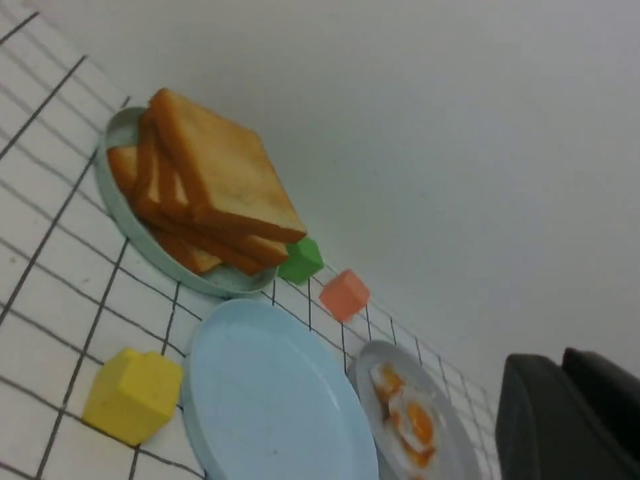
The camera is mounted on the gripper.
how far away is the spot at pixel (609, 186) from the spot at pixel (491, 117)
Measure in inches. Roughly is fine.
A string stretched from the spot at pixel (491, 117) to the spot at pixel (609, 186) would measure 6 inches.
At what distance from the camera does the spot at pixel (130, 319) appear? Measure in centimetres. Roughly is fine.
Relative to the camera, the spot at pixel (130, 319) sits at a depth of 41 centimetres.
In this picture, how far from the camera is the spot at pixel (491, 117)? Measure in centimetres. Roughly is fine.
The spot at pixel (491, 117) sits 59 centimetres from the camera.
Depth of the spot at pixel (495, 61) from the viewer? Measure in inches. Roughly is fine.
In this image, the depth of the spot at pixel (495, 61) is roughly 22 inches.
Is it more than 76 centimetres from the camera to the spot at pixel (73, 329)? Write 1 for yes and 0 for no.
0
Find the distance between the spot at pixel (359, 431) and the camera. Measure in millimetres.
The spot at pixel (359, 431) has a depth from the camera of 515 millimetres.
